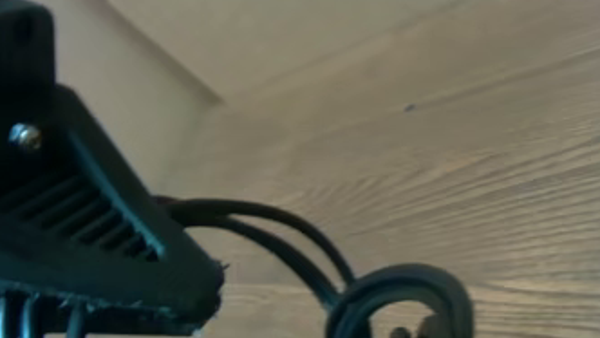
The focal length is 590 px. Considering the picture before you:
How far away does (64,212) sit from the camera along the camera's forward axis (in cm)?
15.1

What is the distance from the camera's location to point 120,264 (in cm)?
13.9

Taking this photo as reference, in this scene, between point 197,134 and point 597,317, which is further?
point 197,134

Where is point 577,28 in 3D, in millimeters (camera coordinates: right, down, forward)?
(246, -126, 498)

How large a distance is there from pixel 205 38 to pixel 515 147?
650 millimetres

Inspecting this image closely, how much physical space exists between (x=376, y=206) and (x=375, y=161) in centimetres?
6.9

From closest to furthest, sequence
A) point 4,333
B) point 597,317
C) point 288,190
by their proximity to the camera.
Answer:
point 4,333 < point 597,317 < point 288,190

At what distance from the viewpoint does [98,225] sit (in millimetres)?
148

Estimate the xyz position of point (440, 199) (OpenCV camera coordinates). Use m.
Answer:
(0.123, 0.027, 0.500)

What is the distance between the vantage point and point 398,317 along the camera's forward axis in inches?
17.81

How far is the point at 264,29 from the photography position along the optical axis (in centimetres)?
90.7

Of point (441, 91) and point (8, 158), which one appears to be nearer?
point (8, 158)

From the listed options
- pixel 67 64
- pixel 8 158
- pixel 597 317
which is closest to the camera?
pixel 8 158

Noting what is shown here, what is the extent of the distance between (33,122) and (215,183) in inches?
29.43

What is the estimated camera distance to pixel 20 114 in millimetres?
163

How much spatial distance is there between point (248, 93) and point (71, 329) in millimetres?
934

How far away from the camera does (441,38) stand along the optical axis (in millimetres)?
665

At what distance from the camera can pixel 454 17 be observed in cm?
67.5

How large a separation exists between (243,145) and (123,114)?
26.6 cm

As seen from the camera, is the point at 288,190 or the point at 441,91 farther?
the point at 288,190

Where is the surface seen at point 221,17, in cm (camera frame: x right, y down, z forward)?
(-11.4, -22.8, 93.1)

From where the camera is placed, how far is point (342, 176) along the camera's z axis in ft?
2.12

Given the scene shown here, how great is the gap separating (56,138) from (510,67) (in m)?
0.46
